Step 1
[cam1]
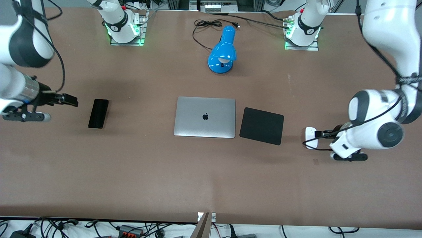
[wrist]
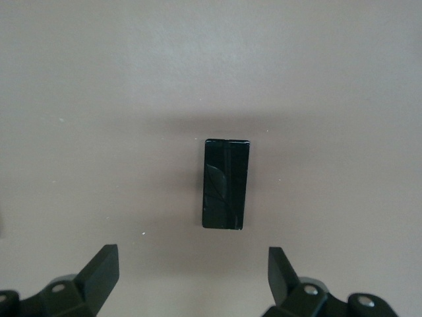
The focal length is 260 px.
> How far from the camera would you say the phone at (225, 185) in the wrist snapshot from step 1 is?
42.7 cm
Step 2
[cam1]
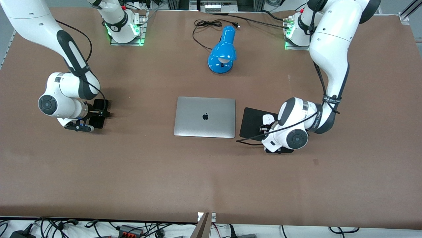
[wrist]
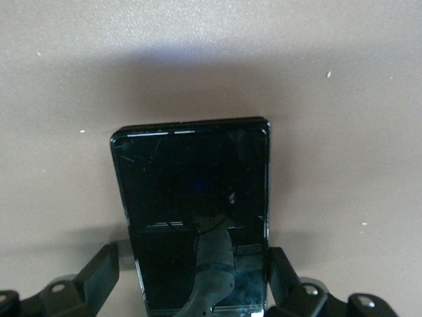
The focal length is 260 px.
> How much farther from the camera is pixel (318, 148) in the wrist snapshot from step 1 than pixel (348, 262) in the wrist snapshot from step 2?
26.4 cm
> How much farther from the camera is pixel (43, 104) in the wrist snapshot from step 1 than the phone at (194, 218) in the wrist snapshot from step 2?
26.7 cm
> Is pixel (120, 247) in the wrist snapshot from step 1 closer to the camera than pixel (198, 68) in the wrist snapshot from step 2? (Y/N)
N
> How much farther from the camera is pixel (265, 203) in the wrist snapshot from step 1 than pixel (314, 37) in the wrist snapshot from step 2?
34.0 cm
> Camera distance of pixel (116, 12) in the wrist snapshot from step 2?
10.0 cm
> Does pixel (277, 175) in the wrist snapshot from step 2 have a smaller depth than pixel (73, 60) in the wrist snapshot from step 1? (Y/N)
Y
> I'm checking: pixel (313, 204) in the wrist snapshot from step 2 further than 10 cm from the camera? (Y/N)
Y
